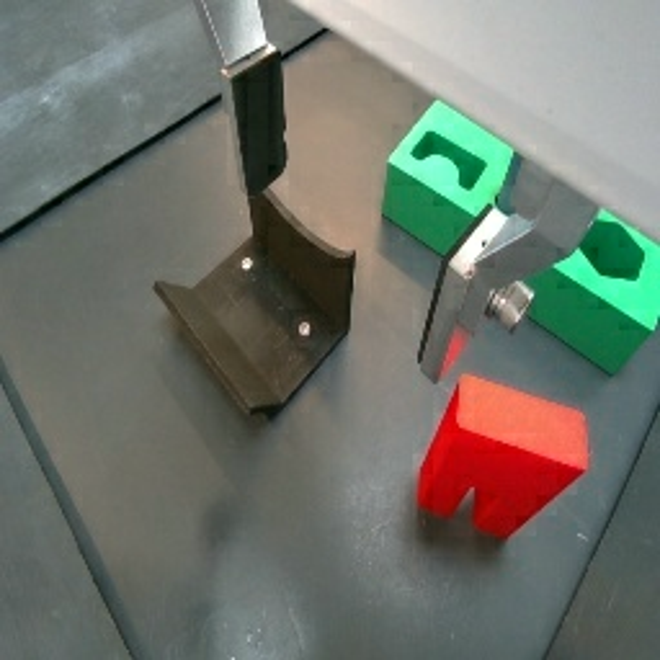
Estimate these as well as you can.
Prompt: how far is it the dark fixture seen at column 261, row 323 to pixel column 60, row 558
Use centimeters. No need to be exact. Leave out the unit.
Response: 18

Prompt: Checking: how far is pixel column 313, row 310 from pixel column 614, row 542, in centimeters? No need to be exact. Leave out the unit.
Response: 25

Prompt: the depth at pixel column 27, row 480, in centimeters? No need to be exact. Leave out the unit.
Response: 27

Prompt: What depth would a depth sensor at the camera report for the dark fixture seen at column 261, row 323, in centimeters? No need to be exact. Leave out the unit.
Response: 34

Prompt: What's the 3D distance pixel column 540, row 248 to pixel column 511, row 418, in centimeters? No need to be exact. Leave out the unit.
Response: 13

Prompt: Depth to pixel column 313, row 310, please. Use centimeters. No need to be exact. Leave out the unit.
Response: 35

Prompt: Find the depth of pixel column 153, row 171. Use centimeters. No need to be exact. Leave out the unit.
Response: 43

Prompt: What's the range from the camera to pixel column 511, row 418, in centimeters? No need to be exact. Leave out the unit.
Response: 20

